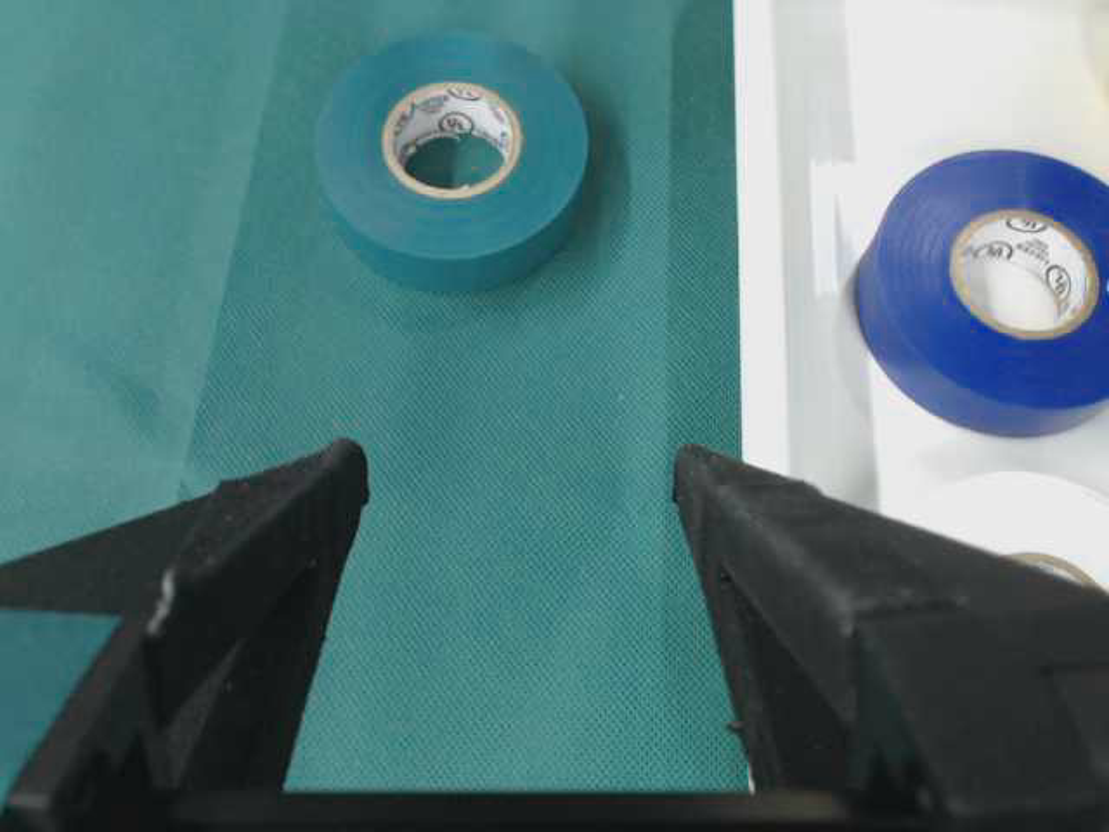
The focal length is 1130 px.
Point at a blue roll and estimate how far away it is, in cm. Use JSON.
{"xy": [475, 238], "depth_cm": 28.9}
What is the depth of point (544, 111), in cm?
30.4
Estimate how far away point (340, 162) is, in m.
0.296
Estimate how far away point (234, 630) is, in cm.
10.5
